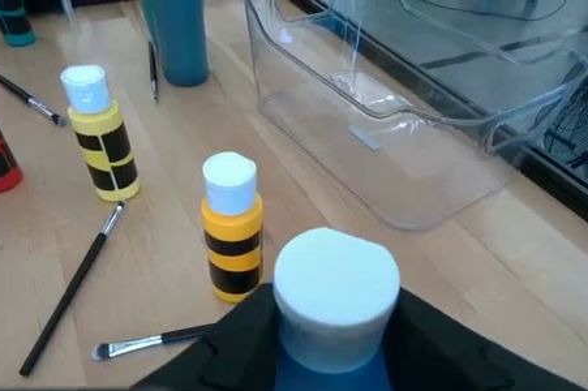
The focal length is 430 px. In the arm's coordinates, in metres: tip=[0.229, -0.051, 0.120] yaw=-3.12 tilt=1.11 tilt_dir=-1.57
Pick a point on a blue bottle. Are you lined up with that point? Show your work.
Blue bottle: at (329, 379)
Spot straight below the gripper: (335, 302)
Offset right in the image ≈ -0.002 m
Offset up in the image ≈ -0.021 m
Image right, in the arm's axes = (cos(yaw), sin(yaw)) = (cos(-3.12), sin(-3.12)) = (-1.000, -0.022)
Image up, in the arm's axes = (-sin(yaw), cos(yaw)) = (0.022, -1.000)
Move = offset right · image right + offset up · image up = -0.002 · (-1.000, -0.022) + (-0.021) · (0.022, -1.000) = (0.002, 0.021) m
Target = tip + move = (0.229, -0.051) + (0.002, 0.021) = (0.231, -0.030) m
Distance to move = √(0.002² + 0.021²) = 0.021 m
Lined up (within 0.02 m)? 0.021 ≥ 0.02, so no
